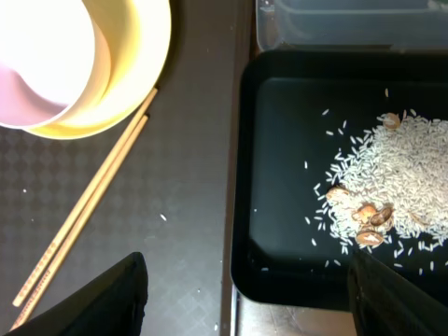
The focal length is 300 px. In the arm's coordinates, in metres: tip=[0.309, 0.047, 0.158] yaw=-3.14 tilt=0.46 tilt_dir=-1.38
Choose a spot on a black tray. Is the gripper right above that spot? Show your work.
Black tray: at (299, 83)
Where the gripper would land: (260, 211)
Offset right in the picture ≈ 0.032 m
Offset up in the picture ≈ 0.110 m
Picture right, in the arm's axes = (cos(yaw), sin(yaw)) = (cos(-3.14), sin(-3.14)) = (-1.000, -0.002)
Picture up, in the arm's axes = (-sin(yaw), cos(yaw)) = (0.002, -1.000)
Move = offset right × picture right + offset up × picture up = 0.032 × (-1.000, -0.002) + 0.110 × (0.002, -1.000) = (-0.032, -0.110) m
New position = tip + move = (0.309, 0.047) + (-0.032, -0.110) = (0.277, -0.063) m
Length of the move = √((-0.032)² + (-0.110)²) = 0.115 m
Lined up (within 0.02 m)? 0.115 ≥ 0.02, so no
